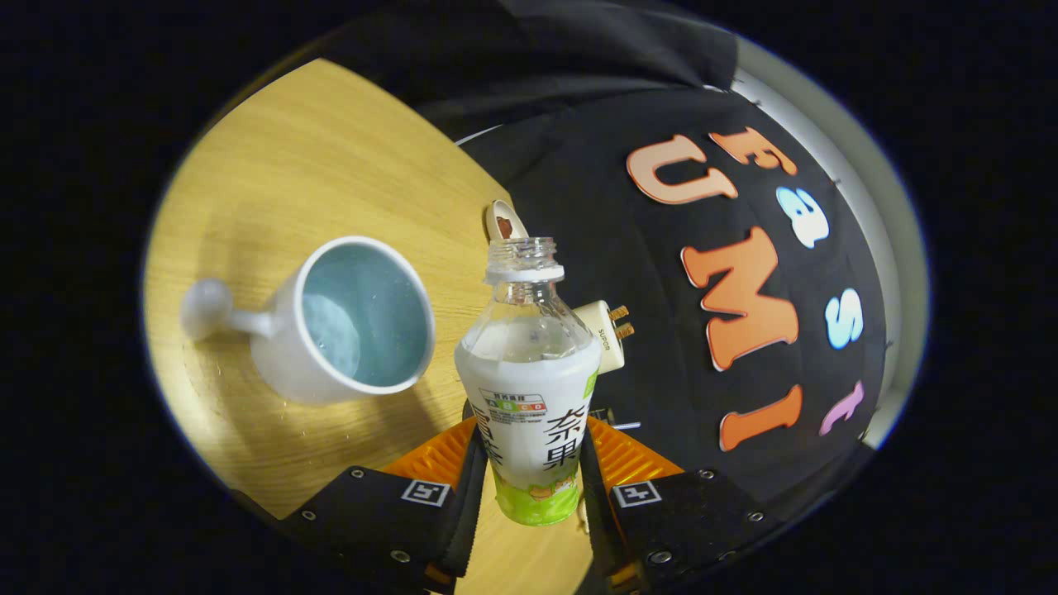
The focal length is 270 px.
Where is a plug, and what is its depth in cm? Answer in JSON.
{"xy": [607, 331], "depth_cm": 37.1}
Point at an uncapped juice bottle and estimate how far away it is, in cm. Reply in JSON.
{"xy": [529, 388], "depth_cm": 8.1}
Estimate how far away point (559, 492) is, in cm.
11.1
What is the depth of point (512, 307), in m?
0.09
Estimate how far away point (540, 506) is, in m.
0.11
